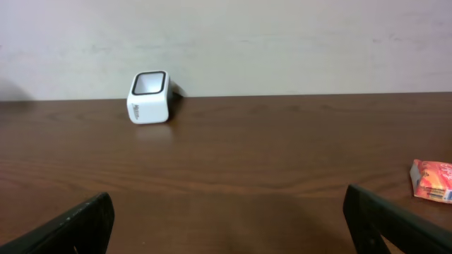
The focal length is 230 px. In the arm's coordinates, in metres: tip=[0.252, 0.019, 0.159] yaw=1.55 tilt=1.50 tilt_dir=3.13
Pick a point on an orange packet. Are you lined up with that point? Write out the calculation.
Orange packet: pixel (431, 173)
Where the gripper would land if lowered vertically: below the picture
Gap right in the picture ≈ 0.255 m
Gap up in the picture ≈ 0.162 m
Picture right, in the arm's axes = (cos(yaw), sin(yaw)) = (cos(1.55), sin(1.55)) = (0.021, 1.000)
Picture up, in the arm's axes = (-sin(yaw), cos(yaw)) = (-1.000, 0.021)
Move = gap right × picture right + gap up × picture up = 0.255 × (0.021, 1.000) + 0.162 × (-1.000, 0.021) = (-0.157, 0.258) m
Goal = tip + move = (0.252, 0.019) + (-0.157, 0.258) = (0.095, 0.277) m
Length of the move = √((-0.157)² + 0.258²) = 0.302 m
Lined up (within 0.02 m)? 0.302 ≥ 0.02, so no
